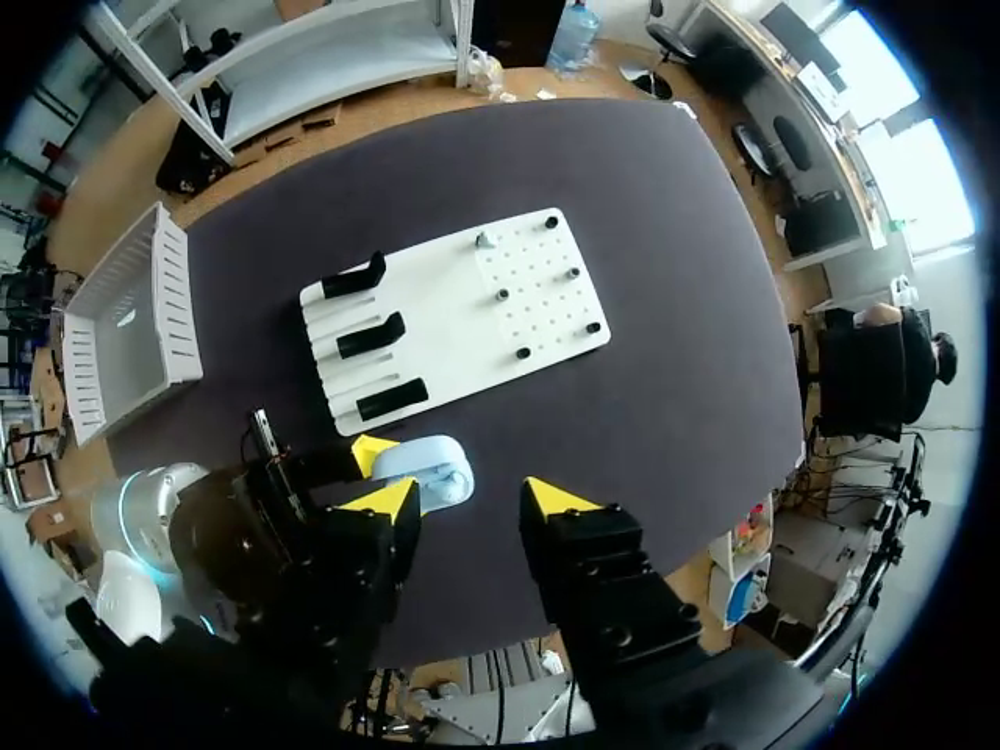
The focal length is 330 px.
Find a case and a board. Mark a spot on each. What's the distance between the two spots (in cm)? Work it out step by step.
Case: pixel (430, 471), depth ≈ 16.1 cm
Board: pixel (471, 305), depth ≈ 32.1 cm
Gap across the image ≈ 11.3 cm
Depth gap = 32.1 - 16.1 = 16.0 cm
Straight-line distance = sqrt(gap across the image^2 + depth gap^2) = sqrt(11.3^2 + 16.0^2) = 19.6 cm
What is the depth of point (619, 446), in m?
0.335
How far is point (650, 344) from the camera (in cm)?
34.4
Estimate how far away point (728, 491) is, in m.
0.346
